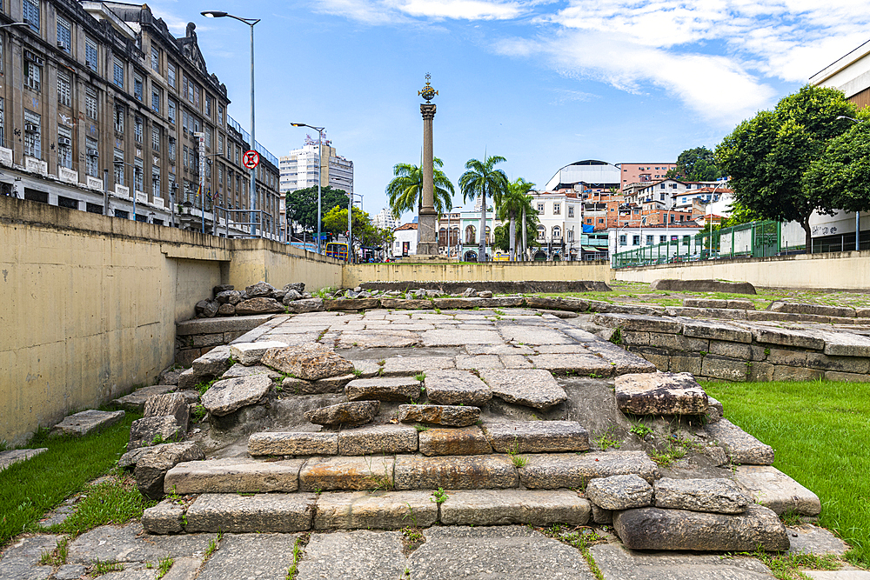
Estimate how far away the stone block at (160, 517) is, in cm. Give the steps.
Edge pixels: (141, 517), (183, 517)
Physical size ≈ 20.2 cm
Apparent size = 183 − 141 = 42 px
Focal length ≈ 530 px
Distance = focal length × physical size ÷ apparent size = 530 × 20.2 ÷ 42 = 254.9 cm
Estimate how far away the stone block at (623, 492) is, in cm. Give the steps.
Edge pixels: (585, 494), (653, 490)
Physical size ≈ 33.3 cm
Apparent size = √((653 − 585)² + (494 − 490)²) = 68 px
Distance = focal length × physical size ÷ apparent size = 530 × 33.3 ÷ 68 = 259.5 cm
